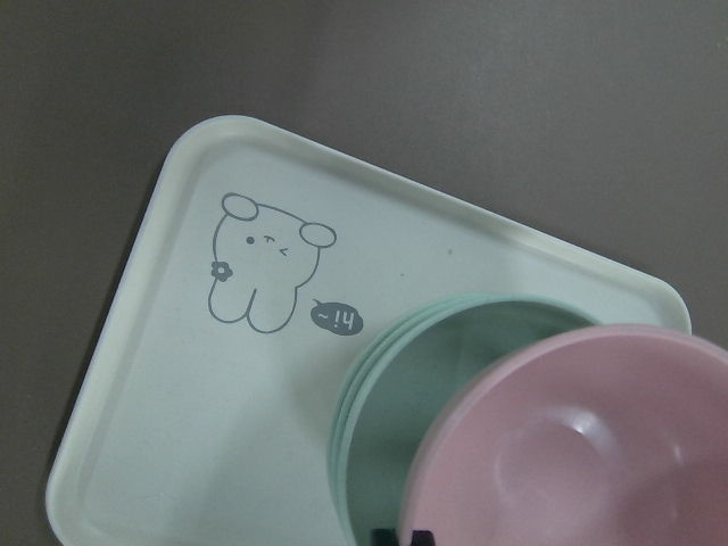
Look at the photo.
Could you figure out which of the spot at (696, 448) and the spot at (101, 448) is farther away? Reply in plain English.

The spot at (101, 448) is farther.

What's the camera depth reading for the spot at (688, 46)? Reply in plain English.

I'd estimate 0.320 meters.

Between the spot at (719, 472) and the spot at (363, 183), which is further from where the shot was taken? Reply in plain English.

The spot at (363, 183) is further.

Tell me the distance from the camera to the spot at (115, 274). Reply in plain English.

The camera is 0.247 meters from the spot at (115, 274).

Estimate depth: the spot at (96, 178). Reply in plain English.

Close to 0.245 meters.

